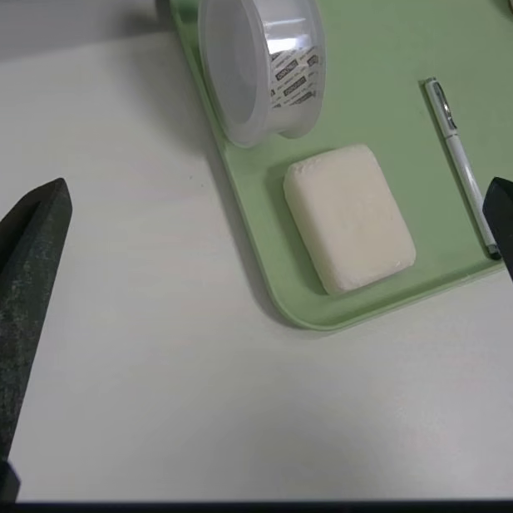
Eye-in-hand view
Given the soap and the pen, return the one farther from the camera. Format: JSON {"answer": "pen"}
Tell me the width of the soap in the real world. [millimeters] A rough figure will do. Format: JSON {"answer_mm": 63}
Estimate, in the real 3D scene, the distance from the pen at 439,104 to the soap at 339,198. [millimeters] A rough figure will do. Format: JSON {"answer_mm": 129}
